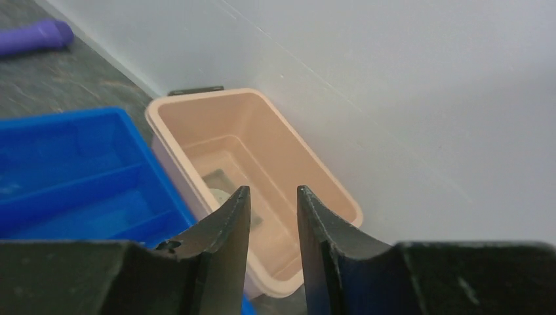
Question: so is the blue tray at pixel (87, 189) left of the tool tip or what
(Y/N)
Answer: Y

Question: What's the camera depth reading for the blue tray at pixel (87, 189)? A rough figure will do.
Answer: about 36 centimeters

